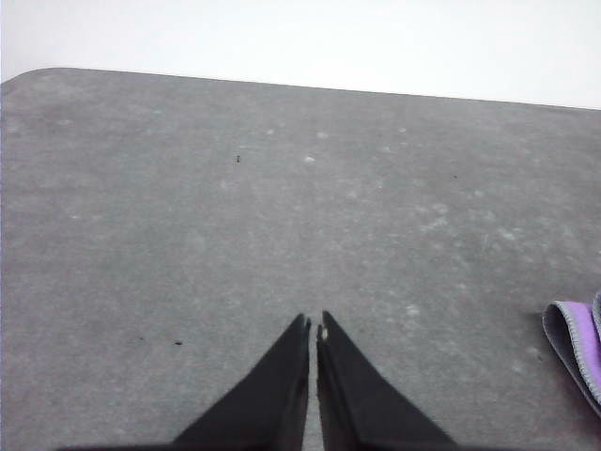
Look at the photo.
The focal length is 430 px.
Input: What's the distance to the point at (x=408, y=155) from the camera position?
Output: I'd estimate 50.8 centimeters.
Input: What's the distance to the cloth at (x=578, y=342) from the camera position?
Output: I'd estimate 25.3 centimeters.
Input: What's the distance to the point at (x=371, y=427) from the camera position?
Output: I'd estimate 7.2 centimeters.
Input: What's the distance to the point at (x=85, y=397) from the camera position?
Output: I'd estimate 21.7 centimeters.
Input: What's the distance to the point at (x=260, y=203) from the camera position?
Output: I'd estimate 38.9 centimeters.
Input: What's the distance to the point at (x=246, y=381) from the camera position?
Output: I'd estimate 8.6 centimeters.
